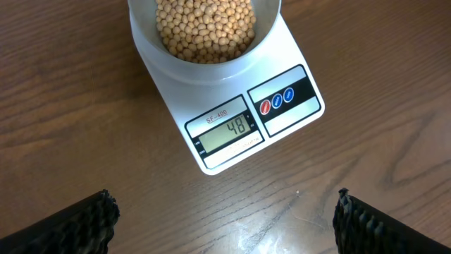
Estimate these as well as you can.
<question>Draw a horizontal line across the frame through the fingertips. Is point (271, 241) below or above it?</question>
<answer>below</answer>
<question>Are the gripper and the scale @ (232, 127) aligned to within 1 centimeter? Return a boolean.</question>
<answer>false</answer>
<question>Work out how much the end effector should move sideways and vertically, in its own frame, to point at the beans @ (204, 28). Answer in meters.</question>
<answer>0.020 meters to the left, then 0.062 meters up</answer>
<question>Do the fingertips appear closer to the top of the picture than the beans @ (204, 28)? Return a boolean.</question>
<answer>false</answer>
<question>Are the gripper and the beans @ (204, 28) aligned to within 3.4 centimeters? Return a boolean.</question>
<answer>false</answer>
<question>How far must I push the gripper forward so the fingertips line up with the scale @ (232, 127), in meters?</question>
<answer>approximately 0.143 meters</answer>
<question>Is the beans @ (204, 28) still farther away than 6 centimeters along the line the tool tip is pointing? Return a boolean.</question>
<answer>true</answer>
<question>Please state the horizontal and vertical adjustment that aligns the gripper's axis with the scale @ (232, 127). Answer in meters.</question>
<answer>0.006 meters to the right, then 0.033 meters down</answer>
